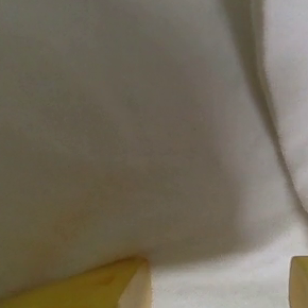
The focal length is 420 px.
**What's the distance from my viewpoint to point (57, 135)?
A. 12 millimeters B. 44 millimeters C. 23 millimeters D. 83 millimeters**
D

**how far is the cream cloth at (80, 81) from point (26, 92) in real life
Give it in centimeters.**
1.0 centimeters.

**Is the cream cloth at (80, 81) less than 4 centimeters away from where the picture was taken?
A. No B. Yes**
A

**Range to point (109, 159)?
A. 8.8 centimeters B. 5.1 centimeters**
A

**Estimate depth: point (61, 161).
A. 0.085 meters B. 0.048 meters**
A

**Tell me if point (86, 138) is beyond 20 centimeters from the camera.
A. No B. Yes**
A

